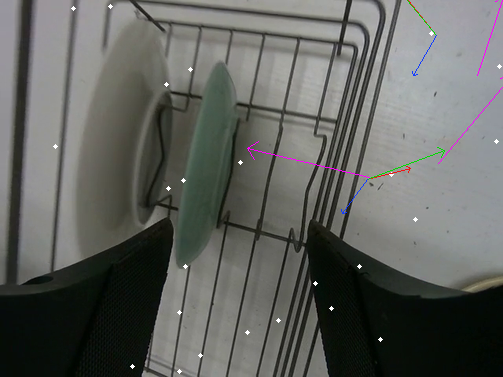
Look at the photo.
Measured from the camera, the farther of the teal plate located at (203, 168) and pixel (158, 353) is pixel (158, 353).
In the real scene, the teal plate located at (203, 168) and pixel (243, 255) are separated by 0.16 m, point to point.
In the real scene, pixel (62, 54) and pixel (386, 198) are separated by 0.38 m, point to point.
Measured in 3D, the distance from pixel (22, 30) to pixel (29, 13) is 0.02 m.
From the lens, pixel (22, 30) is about 0.36 m away.
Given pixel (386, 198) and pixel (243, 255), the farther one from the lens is pixel (243, 255).
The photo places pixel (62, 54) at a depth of 0.35 m.
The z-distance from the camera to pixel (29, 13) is 0.35 m.
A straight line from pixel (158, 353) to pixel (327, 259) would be 0.33 m long.
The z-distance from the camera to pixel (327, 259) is 0.11 m.
